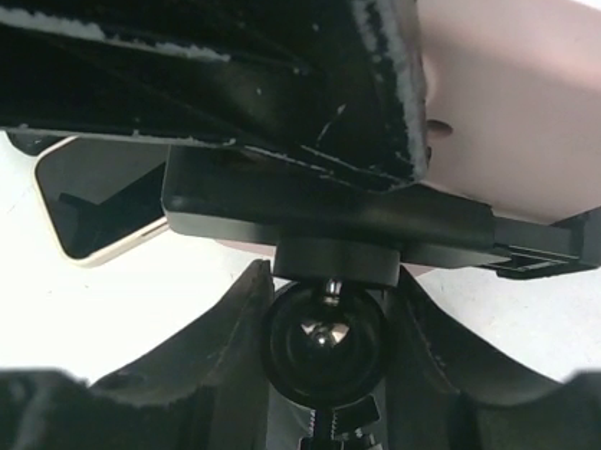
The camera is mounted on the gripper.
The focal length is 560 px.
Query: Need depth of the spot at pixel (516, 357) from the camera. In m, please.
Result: The spot at pixel (516, 357) appears at a camera distance of 0.273 m.
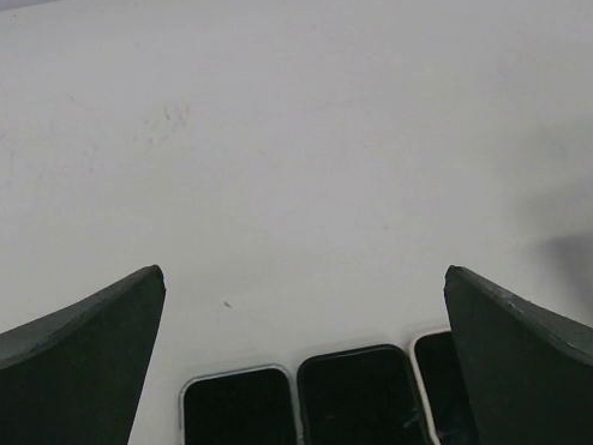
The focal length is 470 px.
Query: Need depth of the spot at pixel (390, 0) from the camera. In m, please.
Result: The spot at pixel (390, 0) appears at a camera distance of 0.518 m.
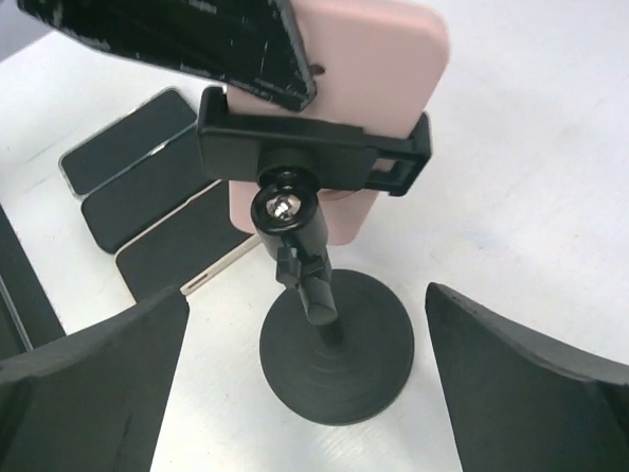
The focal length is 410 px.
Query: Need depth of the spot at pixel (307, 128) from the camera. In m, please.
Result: The spot at pixel (307, 128) appears at a camera distance of 0.160 m.
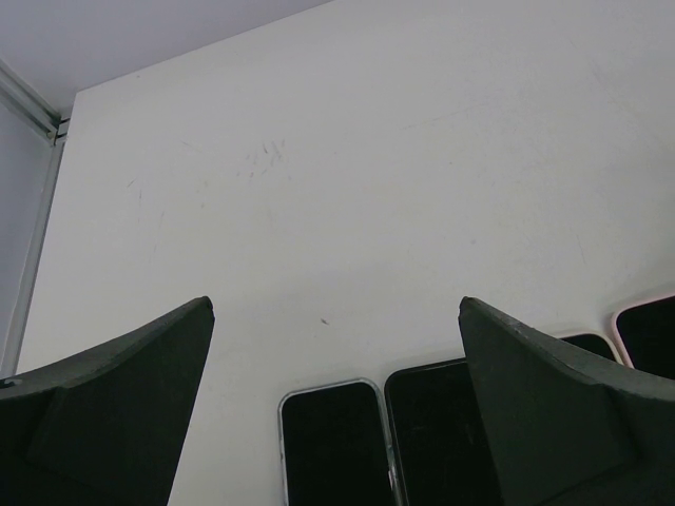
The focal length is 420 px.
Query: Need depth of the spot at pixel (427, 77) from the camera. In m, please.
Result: The spot at pixel (427, 77) appears at a camera distance of 0.427 m.
